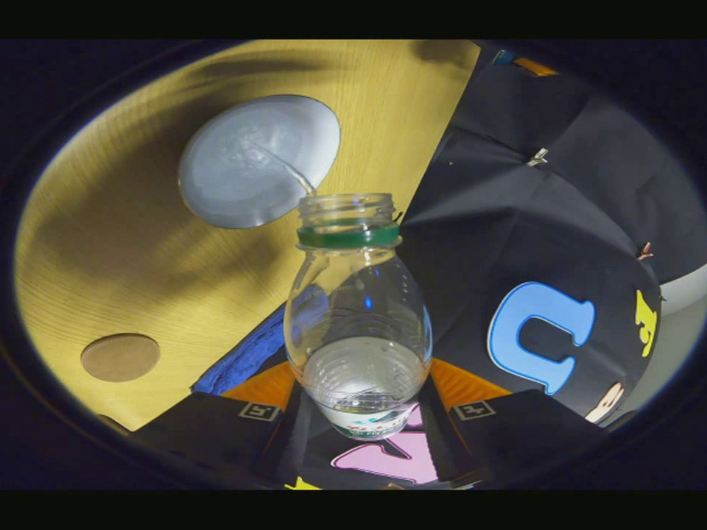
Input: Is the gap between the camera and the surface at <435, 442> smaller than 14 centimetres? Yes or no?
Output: yes
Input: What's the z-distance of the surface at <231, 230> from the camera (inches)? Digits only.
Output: 7.3
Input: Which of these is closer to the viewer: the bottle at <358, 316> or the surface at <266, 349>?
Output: bottle at <358, 316>
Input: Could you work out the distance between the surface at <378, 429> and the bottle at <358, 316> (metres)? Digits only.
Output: 0.088
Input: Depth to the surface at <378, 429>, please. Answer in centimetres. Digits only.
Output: 9.4
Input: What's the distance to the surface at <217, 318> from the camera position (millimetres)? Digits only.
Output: 234
